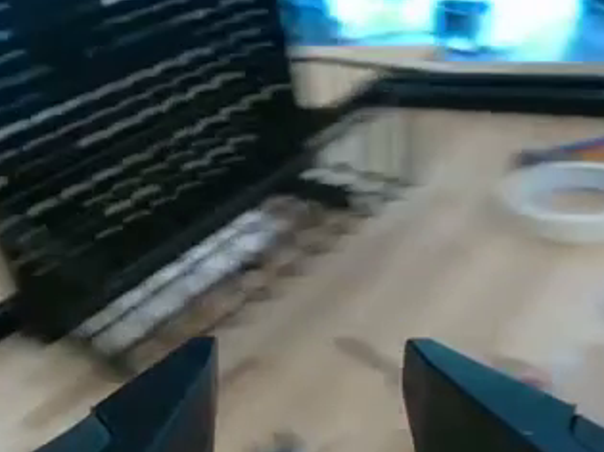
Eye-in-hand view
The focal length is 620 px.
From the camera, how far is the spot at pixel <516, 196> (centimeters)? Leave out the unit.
52.8

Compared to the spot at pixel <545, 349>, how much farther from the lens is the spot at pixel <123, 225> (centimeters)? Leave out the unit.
6.4

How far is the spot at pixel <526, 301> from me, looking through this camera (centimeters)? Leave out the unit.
41.4

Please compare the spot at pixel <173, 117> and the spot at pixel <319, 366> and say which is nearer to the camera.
spot at pixel <319, 366>

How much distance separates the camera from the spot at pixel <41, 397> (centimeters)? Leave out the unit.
39.3

